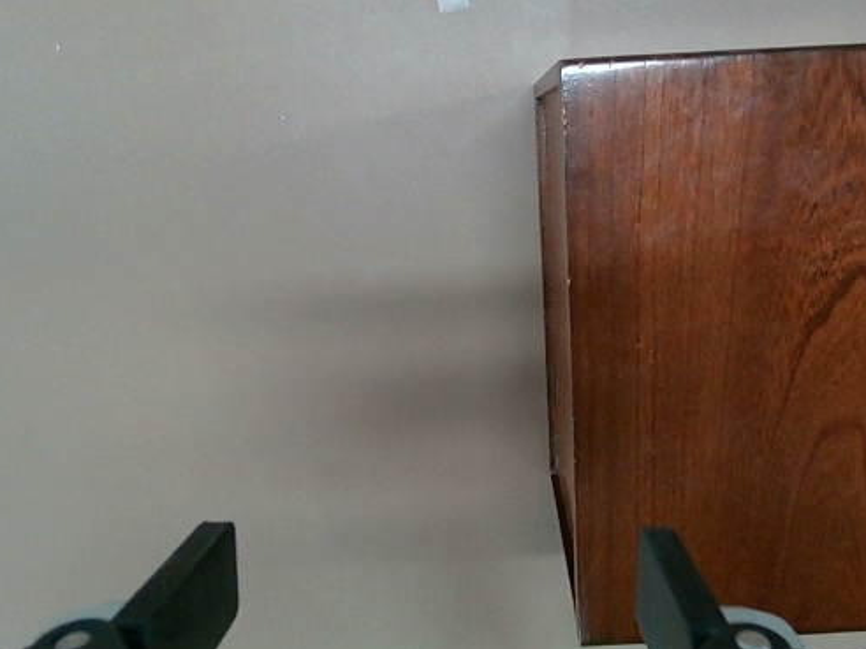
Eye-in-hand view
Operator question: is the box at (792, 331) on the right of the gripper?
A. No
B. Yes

B

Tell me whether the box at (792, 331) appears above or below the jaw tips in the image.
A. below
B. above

B

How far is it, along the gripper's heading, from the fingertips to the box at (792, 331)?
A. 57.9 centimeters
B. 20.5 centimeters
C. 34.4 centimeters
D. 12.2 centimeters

B

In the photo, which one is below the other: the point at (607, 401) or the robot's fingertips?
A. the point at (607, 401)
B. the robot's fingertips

B

